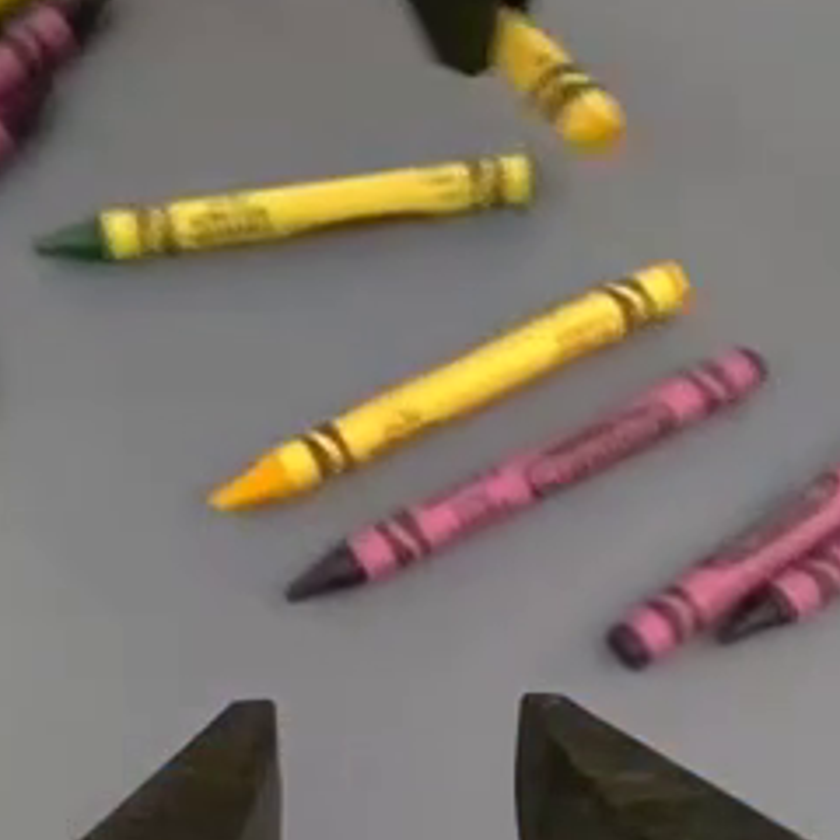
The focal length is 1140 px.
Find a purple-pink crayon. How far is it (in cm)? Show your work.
Position in the image: (425, 526)
Edge pixels: (289, 598), (762, 361)
Span in pixels = sqrt((762 - 289)^2 + (598 - 361)^2) = 529 px
True span ≈ 9.2 cm
Depth = focal length * true span / span in pixels = 1140 * 9.2 / 529 = 19.8 cm
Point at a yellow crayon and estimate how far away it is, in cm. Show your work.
Position in the image: (635, 299)
Edge pixels: (216, 503), (682, 278)
Span in pixels = sqrt((682 - 216)^2 + (503 - 278)^2) = 517 px
True span ≈ 9.2 cm
Depth = focal length * true span / span in pixels = 1140 * 9.2 / 517 = 20.3 cm
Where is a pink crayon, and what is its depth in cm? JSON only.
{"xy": [677, 614], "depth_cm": 18.9}
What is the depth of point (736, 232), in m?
0.211
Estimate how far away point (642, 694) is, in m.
0.191
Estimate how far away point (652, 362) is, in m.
0.206
